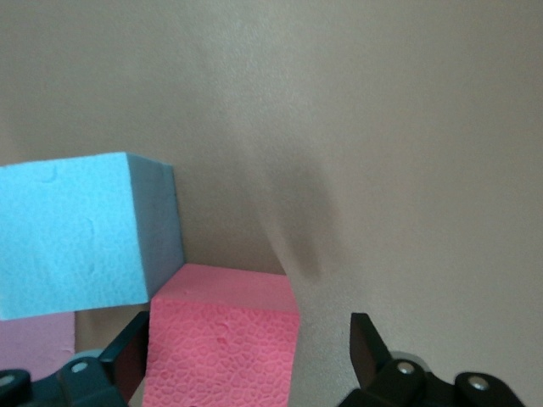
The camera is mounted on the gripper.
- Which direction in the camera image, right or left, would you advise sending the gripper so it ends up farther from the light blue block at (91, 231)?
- right
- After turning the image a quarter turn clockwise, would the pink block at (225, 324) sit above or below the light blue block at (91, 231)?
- below
